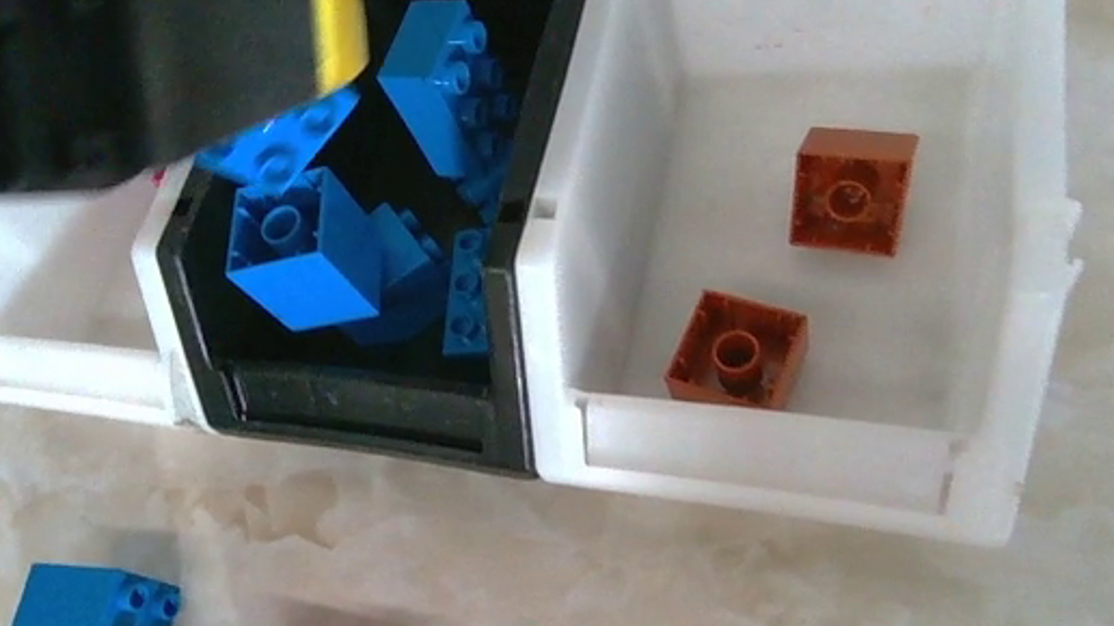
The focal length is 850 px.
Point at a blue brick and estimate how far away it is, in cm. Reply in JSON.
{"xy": [83, 616], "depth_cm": 27.3}
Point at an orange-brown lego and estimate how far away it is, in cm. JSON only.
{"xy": [851, 171], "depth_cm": 24.6}
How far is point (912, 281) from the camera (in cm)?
25.9
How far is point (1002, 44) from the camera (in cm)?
21.4
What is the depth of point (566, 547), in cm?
26.4
